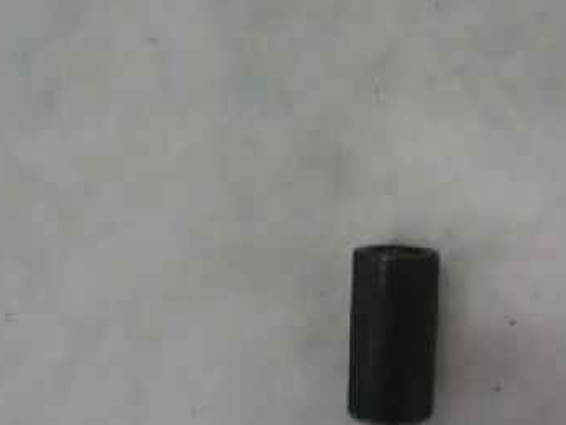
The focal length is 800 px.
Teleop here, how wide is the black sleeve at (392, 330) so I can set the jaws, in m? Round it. To grasp the black sleeve at (392, 330), the gripper must open about 0.02 m.
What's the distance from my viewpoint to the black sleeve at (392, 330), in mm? From the lens, the black sleeve at (392, 330) is about 163 mm away.
